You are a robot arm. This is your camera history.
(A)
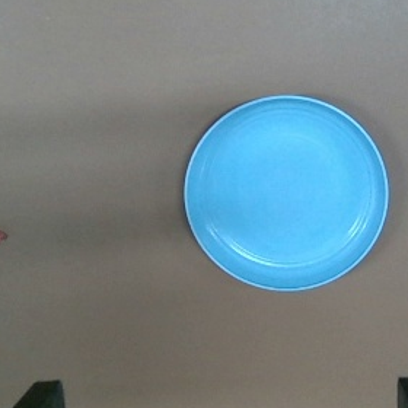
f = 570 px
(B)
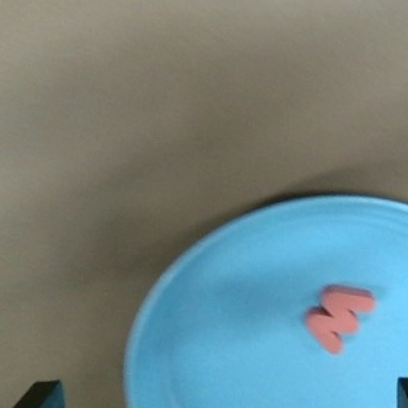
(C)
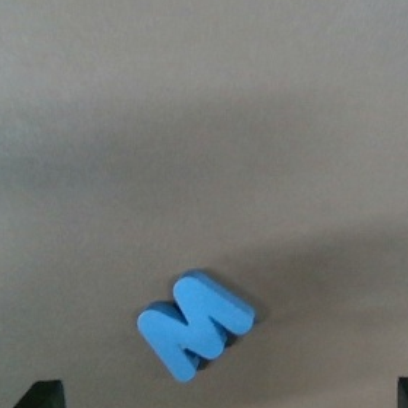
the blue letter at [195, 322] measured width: 4 cm
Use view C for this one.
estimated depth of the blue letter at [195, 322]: 21 cm
